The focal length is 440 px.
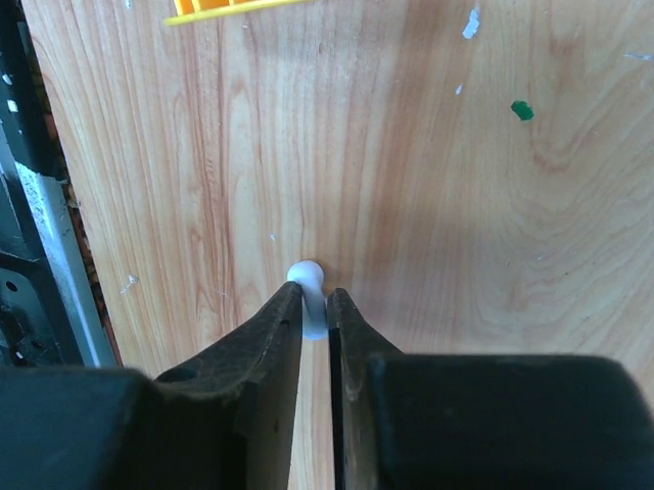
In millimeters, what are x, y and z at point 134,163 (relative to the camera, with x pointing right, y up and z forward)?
(-69, 29, 158)

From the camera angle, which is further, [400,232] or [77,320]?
[77,320]

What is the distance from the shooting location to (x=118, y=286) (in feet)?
0.65

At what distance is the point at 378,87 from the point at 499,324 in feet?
0.29

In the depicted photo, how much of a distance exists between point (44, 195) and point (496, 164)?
176mm

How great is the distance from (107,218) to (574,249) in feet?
0.55

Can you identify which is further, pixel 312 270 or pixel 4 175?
pixel 4 175

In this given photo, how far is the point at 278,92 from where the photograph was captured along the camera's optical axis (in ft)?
0.42

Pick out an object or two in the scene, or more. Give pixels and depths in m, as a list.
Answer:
- bench (535, 306): 0.141 m

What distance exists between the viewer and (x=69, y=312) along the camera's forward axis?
0.22 meters

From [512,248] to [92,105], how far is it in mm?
146

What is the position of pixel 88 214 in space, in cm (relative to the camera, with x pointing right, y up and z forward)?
(-9.7, 1.2, 17.9)

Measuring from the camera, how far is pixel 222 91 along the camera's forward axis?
133 millimetres

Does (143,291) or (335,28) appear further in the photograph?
(143,291)

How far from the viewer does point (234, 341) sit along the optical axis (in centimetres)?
9.7

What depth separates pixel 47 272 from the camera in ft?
0.69

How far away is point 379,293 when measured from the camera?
0.514 ft

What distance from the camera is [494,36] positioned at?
0.344 ft
